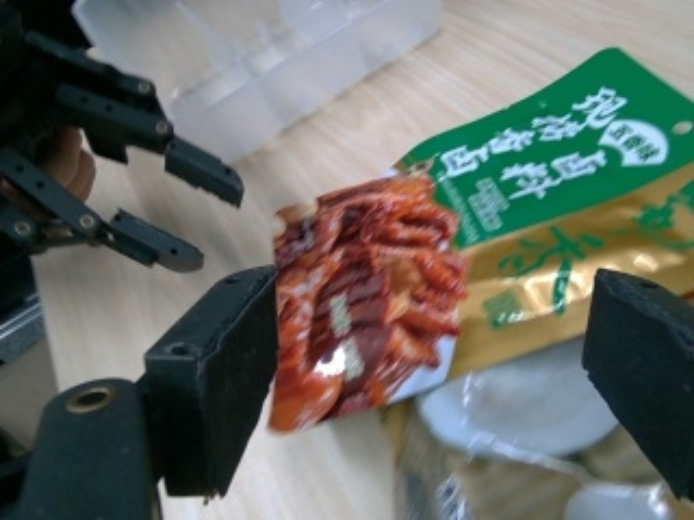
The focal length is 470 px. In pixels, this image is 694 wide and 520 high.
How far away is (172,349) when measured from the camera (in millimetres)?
69

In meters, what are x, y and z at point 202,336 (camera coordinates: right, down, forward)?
(-0.021, 0.011, 0.072)

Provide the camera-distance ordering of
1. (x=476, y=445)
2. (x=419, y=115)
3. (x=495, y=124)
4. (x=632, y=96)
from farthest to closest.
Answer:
(x=419, y=115)
(x=495, y=124)
(x=632, y=96)
(x=476, y=445)

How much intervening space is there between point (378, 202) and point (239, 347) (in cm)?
18.6

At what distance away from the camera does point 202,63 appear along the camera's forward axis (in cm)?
41.0

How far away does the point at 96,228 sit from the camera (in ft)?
0.677

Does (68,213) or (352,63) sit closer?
(68,213)

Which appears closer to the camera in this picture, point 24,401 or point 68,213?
point 68,213

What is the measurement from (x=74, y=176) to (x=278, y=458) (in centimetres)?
18.8

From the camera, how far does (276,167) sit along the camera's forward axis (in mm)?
328

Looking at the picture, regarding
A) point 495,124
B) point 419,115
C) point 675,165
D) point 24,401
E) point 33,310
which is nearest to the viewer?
point 675,165

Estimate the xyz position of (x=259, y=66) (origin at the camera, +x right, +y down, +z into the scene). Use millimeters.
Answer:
(-74, -166, 408)

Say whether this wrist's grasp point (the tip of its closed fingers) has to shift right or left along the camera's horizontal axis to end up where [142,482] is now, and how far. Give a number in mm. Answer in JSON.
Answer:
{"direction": "left", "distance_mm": 40}

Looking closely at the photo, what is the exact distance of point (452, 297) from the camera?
0.193 meters

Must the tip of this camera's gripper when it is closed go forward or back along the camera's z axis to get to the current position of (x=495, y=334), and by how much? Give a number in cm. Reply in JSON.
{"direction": "forward", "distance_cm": 6.4}

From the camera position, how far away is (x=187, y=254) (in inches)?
8.36

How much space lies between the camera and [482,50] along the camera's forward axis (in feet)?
1.110

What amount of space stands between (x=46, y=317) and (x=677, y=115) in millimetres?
374

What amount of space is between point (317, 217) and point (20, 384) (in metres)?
0.291

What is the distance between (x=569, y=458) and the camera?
0.454 ft

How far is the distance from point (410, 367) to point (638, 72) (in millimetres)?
202

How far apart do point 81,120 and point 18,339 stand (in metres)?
1.255

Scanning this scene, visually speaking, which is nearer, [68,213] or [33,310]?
[68,213]

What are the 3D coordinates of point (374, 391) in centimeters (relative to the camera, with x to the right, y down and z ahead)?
(1.1, 5.0, 18.1)

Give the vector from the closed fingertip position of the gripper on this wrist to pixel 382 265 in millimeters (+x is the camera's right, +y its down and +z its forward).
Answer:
(-1, -4, 111)

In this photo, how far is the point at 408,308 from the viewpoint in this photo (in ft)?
0.649

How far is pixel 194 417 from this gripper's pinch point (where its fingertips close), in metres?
0.061
